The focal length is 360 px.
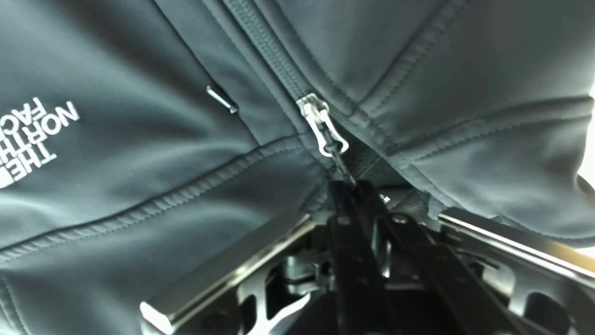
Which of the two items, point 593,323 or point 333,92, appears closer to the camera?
point 593,323

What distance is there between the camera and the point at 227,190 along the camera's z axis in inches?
6.86

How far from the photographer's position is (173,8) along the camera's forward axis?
15.3 centimetres

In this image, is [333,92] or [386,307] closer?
[386,307]

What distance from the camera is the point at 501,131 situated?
162 mm

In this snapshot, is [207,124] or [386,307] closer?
[386,307]

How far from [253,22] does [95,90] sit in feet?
0.249

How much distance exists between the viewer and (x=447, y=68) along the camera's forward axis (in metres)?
0.156

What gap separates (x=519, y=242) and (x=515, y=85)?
0.078 m

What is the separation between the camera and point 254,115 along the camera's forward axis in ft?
0.555

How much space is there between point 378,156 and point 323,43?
0.188ft

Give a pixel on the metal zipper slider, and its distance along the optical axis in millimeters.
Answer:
(323, 124), 162 millimeters

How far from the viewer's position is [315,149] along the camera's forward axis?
0.175 meters

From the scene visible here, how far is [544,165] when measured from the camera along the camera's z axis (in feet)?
0.538

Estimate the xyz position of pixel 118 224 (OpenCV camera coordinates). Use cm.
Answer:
(-8.6, 2.8, 17.3)

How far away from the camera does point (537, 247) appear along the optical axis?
0.112 metres

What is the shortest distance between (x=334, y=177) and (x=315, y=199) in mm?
15

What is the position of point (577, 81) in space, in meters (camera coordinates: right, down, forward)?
(0.121, -0.037, 0.160)
